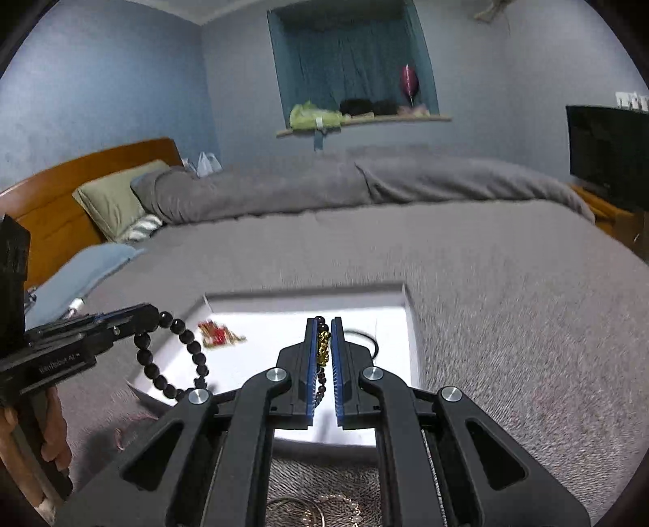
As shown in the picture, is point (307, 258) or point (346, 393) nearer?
point (346, 393)

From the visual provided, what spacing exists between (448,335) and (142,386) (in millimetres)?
350

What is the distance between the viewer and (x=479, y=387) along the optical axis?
6.46 inches

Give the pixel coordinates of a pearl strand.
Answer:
(341, 503)

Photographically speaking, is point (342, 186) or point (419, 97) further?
point (419, 97)

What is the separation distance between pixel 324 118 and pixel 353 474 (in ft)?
7.60

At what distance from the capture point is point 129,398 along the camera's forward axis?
0.679ft

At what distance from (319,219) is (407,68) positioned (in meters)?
2.44

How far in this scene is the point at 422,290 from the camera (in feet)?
1.03

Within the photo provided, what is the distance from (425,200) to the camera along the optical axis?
2.129 ft

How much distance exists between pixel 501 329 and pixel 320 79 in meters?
3.00

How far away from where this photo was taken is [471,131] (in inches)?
68.51

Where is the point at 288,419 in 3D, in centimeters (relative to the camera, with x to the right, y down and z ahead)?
(-0.9, 4.4, 6.2)

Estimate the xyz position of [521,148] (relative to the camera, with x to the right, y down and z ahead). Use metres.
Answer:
(1.939, -1.138, 1.639)

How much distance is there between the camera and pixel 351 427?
6.2cm

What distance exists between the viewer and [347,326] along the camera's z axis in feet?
0.91

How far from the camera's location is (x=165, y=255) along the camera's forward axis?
0.66m

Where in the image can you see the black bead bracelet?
(175, 357)

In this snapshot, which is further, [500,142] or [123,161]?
[500,142]
